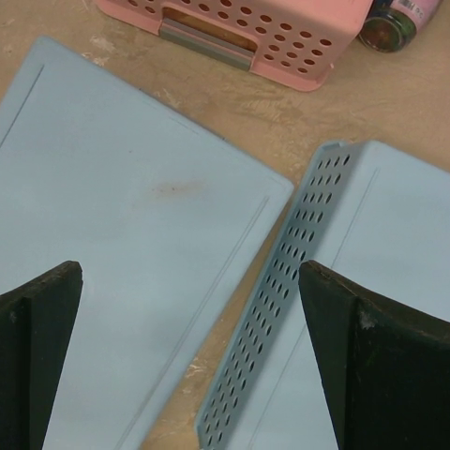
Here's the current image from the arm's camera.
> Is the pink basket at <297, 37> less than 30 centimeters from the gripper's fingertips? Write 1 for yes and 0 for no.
1
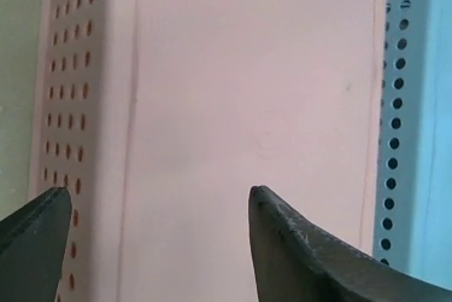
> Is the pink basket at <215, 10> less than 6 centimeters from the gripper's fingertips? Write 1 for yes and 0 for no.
0
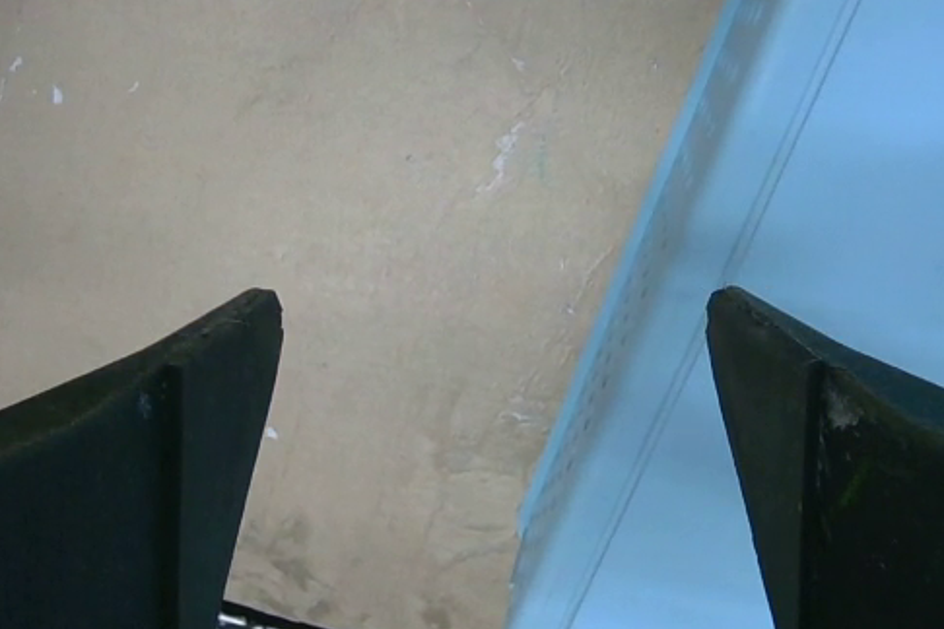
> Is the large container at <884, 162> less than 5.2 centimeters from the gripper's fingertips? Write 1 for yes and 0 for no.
0
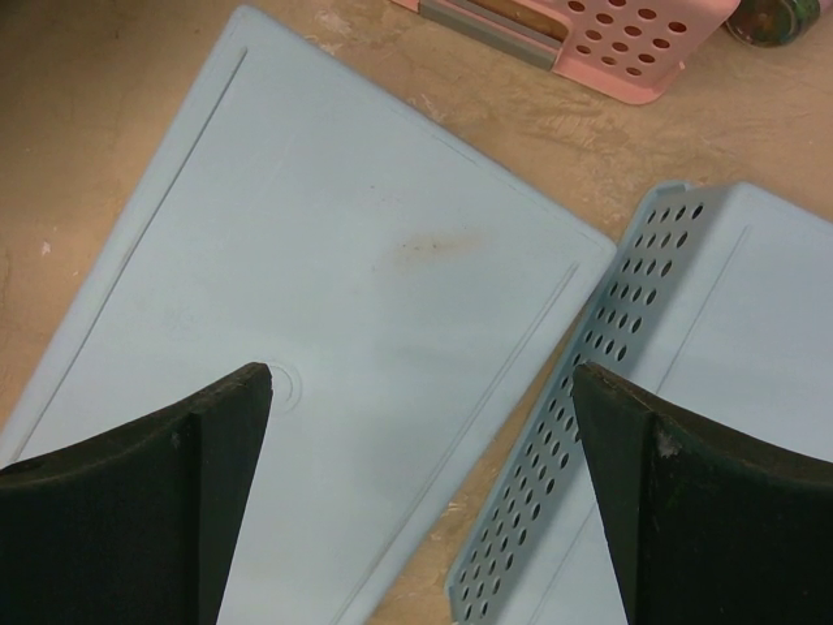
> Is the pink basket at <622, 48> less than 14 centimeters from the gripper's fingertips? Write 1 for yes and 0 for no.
0
